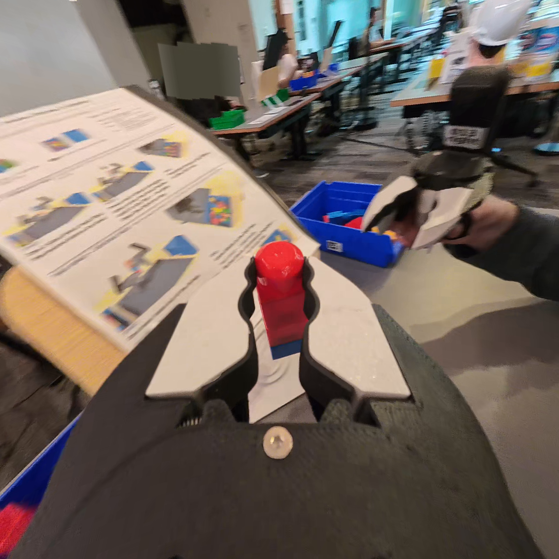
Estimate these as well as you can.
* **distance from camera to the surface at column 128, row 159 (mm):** 314
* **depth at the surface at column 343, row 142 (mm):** 3437
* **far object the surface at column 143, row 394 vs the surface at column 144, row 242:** surface at column 144, row 242
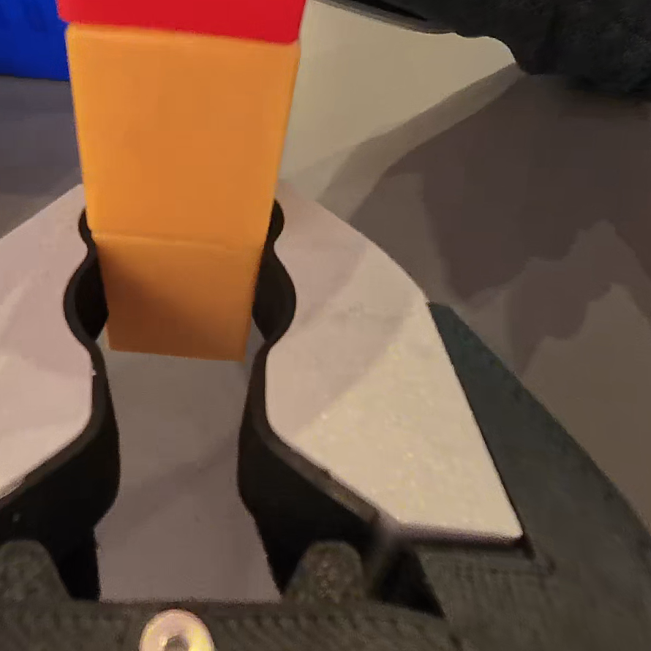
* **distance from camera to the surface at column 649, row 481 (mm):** 358
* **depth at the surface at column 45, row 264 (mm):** 91
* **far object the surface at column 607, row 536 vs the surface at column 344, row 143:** surface at column 344, row 143
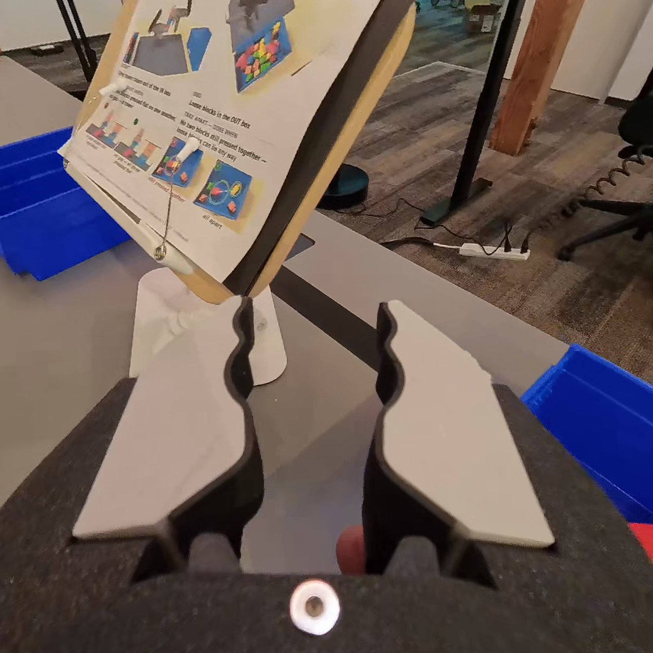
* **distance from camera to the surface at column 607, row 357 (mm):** 1400
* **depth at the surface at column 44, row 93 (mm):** 1179
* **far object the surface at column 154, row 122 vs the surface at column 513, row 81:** surface at column 513, row 81
